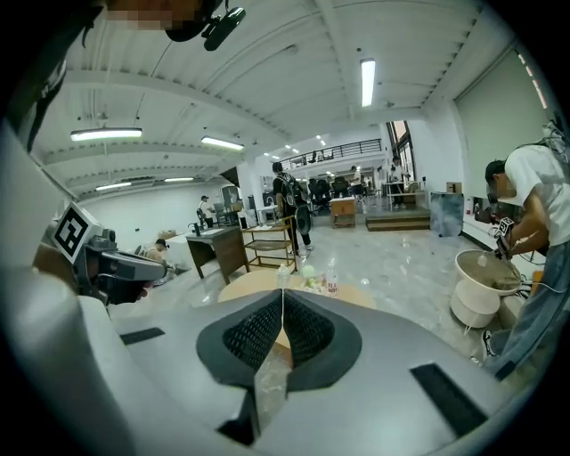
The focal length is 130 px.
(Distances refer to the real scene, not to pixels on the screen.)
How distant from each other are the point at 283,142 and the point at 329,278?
416.8 centimetres

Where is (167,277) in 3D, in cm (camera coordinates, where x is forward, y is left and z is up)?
(205.8, 230.6, -101.4)

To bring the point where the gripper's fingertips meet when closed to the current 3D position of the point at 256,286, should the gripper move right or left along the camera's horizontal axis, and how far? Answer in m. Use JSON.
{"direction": "left", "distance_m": 0.198}

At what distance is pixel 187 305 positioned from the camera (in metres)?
1.31

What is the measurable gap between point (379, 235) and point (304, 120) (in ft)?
10.26

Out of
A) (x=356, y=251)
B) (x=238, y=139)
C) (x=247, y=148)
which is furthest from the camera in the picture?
(x=247, y=148)

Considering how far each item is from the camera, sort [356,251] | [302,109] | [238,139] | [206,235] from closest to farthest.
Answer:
[206,235], [356,251], [302,109], [238,139]

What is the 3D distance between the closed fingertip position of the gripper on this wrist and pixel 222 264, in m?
1.67

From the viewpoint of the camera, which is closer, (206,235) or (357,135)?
(206,235)

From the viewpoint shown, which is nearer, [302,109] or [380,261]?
[380,261]

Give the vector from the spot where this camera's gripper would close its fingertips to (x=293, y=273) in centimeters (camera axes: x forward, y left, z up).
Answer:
(162.5, -11.1, -58.5)

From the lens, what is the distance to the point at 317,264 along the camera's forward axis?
186.6 cm

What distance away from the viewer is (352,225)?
334.3 cm

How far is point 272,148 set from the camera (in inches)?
155.96

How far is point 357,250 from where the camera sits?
2.02 meters

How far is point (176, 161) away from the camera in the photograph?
3340mm

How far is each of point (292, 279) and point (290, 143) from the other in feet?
12.86

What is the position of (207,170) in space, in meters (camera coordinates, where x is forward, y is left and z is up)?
(4.710, 3.070, 2.187)

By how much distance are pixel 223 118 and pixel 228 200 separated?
11.373 feet

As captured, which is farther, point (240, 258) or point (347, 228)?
point (347, 228)

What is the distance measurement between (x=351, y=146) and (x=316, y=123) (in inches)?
90.24

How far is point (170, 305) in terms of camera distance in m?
1.28

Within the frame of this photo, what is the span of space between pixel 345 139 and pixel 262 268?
5355 millimetres

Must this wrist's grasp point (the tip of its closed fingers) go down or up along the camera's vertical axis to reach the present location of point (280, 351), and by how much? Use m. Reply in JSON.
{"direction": "down", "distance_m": 0.545}

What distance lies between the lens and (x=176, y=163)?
3468 millimetres

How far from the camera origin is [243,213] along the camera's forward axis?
4477mm

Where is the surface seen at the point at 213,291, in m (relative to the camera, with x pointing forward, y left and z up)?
(1.576, 0.964, -0.881)
